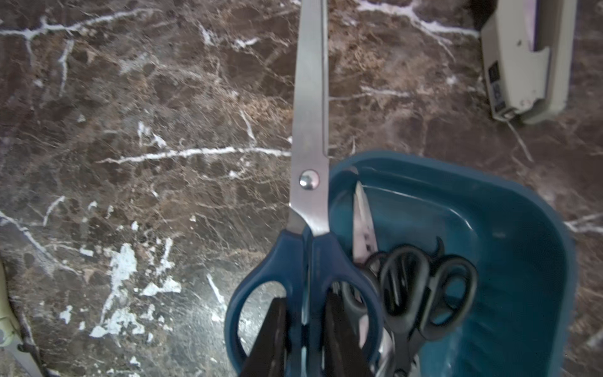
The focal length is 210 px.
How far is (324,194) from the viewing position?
8.3cm

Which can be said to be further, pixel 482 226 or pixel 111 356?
pixel 111 356

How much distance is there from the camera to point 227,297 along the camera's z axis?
0.220 metres

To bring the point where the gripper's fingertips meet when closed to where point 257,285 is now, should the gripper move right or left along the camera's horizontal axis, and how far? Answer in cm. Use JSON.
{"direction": "left", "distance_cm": 2.2}

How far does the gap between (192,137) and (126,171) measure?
0.089 m

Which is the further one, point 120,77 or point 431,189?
point 120,77

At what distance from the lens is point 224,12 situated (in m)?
0.244

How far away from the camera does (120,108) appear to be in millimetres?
254

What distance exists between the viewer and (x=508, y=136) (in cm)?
19.6

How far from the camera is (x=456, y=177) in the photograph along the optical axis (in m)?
0.143

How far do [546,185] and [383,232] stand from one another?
0.148 metres

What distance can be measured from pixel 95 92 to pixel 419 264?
0.392 meters

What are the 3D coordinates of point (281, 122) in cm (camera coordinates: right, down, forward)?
(-1.8, -6.6, 22.6)

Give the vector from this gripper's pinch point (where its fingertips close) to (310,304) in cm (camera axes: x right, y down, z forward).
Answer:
(-0.1, -0.8, -1.1)

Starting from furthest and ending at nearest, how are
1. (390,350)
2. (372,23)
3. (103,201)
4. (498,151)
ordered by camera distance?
(103,201) → (372,23) → (498,151) → (390,350)

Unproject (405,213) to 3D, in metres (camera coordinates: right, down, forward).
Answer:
(0.099, 0.021, 0.198)

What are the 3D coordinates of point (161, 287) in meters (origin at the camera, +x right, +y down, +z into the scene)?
(-0.150, 0.100, 0.230)

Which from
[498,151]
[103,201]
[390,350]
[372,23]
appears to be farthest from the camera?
[103,201]

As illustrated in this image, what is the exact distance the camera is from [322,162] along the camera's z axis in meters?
0.082

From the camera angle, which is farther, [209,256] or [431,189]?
[209,256]

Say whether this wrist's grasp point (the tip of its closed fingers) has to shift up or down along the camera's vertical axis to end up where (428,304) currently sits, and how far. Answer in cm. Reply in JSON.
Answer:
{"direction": "down", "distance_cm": 3.1}

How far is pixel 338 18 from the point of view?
225 mm

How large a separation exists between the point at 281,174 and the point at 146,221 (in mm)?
162

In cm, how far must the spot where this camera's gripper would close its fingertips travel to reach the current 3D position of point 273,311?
2.0

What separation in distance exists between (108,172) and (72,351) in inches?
7.59

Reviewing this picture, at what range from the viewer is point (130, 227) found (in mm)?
240

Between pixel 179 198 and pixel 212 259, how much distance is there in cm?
7.3
